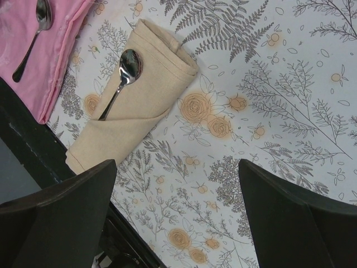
* **the longer silver spoon located at x=41, y=22 horizontal side vs hand:** left
* **fingertips to the small silver spoon located at x=125, y=67 along approach axis:** 17.1 cm
* **sideways alignment to the narrow case located at x=129, y=111:** left 6.9 cm
* **the small silver spoon located at x=125, y=67 left-right relation to gripper:** left
